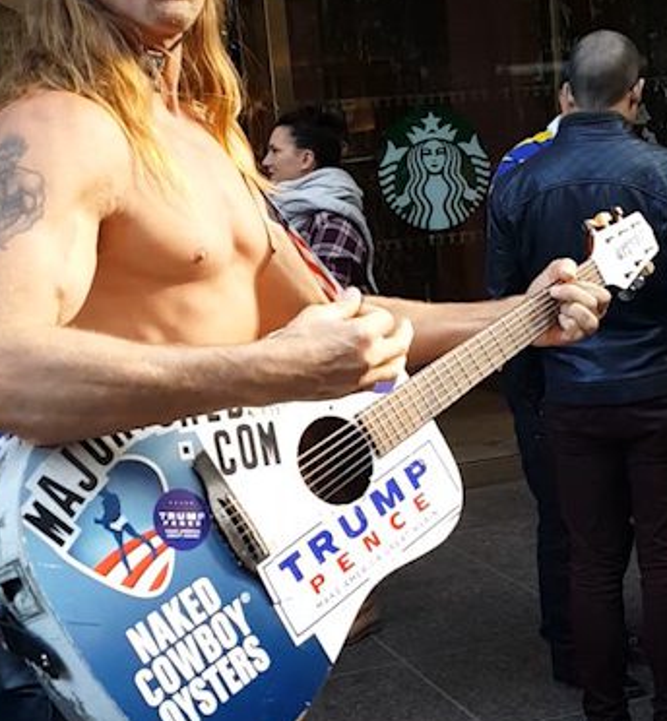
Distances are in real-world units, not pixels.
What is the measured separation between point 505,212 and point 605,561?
1026mm

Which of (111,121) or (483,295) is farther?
(483,295)

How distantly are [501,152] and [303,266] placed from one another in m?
5.11

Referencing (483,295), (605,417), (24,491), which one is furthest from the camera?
(483,295)

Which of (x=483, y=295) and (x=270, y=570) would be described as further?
(x=483, y=295)

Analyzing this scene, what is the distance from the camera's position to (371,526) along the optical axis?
2.02 metres

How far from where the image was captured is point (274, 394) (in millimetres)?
1709

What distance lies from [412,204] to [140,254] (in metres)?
5.29

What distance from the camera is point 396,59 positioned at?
6874 mm

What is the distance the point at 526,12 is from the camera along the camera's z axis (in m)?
7.05

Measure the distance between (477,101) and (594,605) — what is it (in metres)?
3.90

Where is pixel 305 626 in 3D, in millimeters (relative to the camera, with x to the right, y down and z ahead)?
(-39, 371, 1872)

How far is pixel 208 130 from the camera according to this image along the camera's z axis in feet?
7.03

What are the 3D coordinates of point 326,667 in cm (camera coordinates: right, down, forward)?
(-1, 43, 190)

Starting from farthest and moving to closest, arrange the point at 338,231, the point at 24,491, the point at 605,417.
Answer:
the point at 338,231 > the point at 605,417 > the point at 24,491

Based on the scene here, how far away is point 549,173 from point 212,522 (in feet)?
7.04

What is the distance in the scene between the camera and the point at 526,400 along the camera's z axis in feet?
13.3

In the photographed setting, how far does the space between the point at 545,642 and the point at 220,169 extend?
9.69ft

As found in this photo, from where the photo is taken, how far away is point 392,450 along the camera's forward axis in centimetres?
209

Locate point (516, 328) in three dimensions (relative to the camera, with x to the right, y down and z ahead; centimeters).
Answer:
(33, -6, 236)

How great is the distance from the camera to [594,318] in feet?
7.75

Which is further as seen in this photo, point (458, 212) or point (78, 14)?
point (458, 212)

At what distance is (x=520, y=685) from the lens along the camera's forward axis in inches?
167
